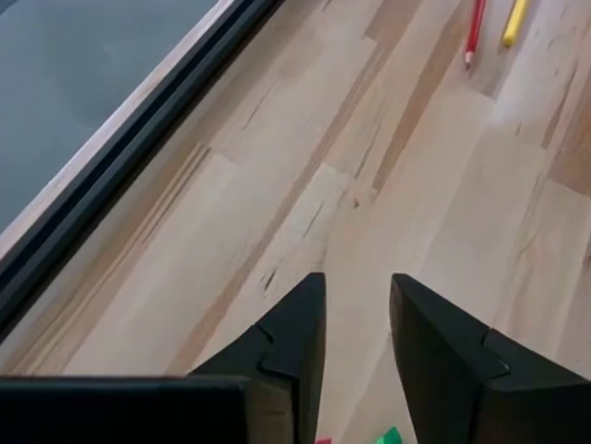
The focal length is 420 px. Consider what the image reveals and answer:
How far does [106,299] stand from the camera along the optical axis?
0.807ft

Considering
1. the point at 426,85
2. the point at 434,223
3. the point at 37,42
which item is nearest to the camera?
the point at 434,223

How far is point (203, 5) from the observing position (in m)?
1.520

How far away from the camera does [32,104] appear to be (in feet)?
4.448

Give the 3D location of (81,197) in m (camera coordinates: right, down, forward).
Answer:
(-0.127, -0.015, 0.262)

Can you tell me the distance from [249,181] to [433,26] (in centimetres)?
19.9

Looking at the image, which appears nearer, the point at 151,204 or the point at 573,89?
the point at 151,204

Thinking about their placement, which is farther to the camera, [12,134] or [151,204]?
[12,134]

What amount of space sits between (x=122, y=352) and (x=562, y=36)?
39.6 cm

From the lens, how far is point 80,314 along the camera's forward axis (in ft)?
0.795

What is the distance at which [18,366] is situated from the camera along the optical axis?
0.232 m

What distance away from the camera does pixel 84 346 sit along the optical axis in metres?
0.236

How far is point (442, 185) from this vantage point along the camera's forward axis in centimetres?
27.6

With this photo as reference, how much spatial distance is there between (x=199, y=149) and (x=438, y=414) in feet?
0.793

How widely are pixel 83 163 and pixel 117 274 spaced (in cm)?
7.4

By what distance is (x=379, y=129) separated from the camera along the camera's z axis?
0.293 metres

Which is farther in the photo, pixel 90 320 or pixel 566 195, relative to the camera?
pixel 566 195

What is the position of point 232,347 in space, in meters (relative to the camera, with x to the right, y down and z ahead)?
(-0.010, 0.020, 0.069)

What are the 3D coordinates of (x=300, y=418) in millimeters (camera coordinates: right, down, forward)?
(1, 30, 64)

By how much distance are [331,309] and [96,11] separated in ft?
5.420

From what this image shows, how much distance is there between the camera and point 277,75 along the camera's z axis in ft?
1.014

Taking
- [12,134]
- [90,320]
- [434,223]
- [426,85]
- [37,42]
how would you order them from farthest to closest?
1. [37,42]
2. [12,134]
3. [426,85]
4. [434,223]
5. [90,320]

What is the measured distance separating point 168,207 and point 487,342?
230 millimetres
